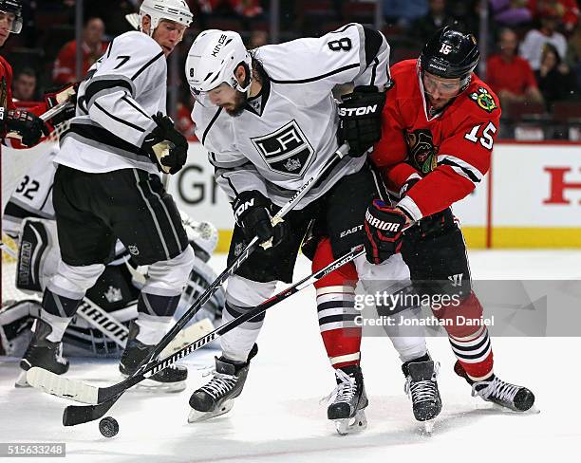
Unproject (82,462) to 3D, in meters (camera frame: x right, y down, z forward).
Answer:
(-0.53, 0.58, 5.64)

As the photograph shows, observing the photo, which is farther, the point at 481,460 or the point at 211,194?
the point at 211,194

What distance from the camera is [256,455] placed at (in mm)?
5793

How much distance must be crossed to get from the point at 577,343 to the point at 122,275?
179 cm

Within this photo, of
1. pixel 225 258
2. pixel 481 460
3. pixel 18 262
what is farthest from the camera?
pixel 225 258

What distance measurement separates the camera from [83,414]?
612 cm

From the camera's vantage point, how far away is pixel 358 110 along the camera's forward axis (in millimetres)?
6344

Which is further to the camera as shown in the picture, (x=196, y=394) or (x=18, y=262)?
(x=18, y=262)

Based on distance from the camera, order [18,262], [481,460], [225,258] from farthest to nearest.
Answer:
1. [225,258]
2. [18,262]
3. [481,460]

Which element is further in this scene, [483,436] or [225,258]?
[225,258]

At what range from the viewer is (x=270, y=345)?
8.73m

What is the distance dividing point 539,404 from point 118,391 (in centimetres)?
138

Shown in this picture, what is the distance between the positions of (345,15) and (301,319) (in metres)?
6.31

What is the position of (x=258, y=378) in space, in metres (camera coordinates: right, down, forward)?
(-0.11, 0.50, 7.66)

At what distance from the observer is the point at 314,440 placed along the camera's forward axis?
20.0 ft

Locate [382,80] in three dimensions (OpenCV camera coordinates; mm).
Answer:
(271, -448, 6609)

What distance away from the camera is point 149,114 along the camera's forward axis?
6.94 metres

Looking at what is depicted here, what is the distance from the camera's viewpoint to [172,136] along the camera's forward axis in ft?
22.1

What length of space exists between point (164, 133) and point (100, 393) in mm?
931

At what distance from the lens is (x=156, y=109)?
7.12 meters

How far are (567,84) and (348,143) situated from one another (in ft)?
32.5

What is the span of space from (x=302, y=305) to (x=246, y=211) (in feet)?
13.3

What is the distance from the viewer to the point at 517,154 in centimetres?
1437
